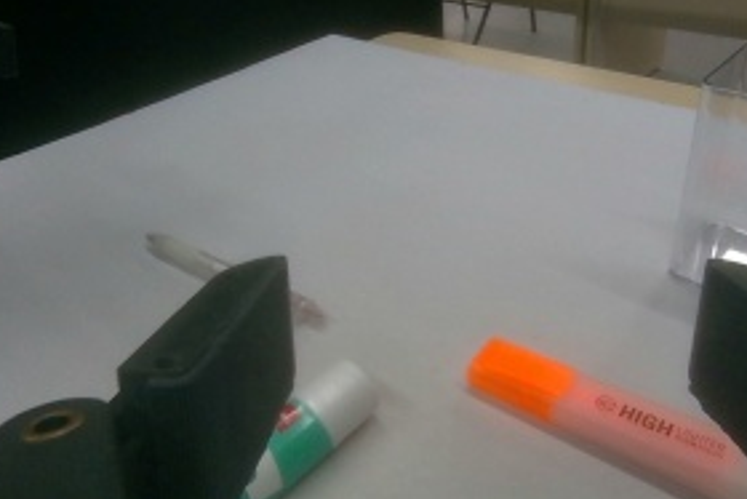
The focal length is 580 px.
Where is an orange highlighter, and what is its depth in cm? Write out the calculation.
Location: (606, 422)
Edges: (610, 463), (642, 399)
Size in pixels = sqrt((642 - 610)^2 + (463 - 399)^2) = 72 px
Real size ≈ 2.7 cm
Distance from the camera = focal length * real size / size in pixels = 580 * 2.7 / 72 = 21.8 cm
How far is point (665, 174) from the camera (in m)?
0.373
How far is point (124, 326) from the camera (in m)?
0.296
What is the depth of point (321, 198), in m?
0.382
